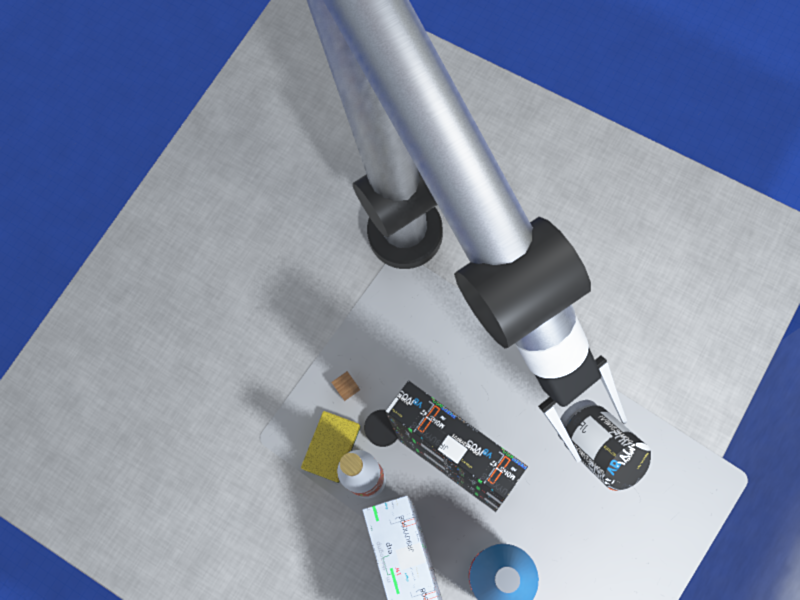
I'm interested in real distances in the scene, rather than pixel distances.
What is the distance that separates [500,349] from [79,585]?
1.226 meters

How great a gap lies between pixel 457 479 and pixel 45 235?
1474mm

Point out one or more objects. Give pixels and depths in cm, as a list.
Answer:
- bottle (361,474): 124.1 cm
- box (454,446): 113.8 cm

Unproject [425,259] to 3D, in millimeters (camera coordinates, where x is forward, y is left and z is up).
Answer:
(1504, -43, 68)

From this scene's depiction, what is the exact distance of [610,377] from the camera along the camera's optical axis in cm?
108.1

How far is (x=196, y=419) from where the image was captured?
1.477m

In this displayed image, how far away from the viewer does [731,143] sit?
2274 mm

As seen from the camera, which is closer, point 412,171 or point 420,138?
point 420,138

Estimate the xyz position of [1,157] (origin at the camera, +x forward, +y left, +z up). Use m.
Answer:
(2.393, 1.066, 0.381)

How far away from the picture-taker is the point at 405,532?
119.4 cm

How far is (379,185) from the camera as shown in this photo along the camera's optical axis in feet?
4.214

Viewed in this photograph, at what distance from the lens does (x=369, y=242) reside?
1.515 m

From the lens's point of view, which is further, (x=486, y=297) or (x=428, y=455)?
(x=428, y=455)

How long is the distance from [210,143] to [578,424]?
86.7 cm

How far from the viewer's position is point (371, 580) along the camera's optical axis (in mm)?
1388

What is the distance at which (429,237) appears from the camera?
1502 mm

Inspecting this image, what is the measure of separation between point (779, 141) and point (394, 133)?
1.471m

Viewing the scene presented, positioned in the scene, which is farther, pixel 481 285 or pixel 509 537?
pixel 509 537
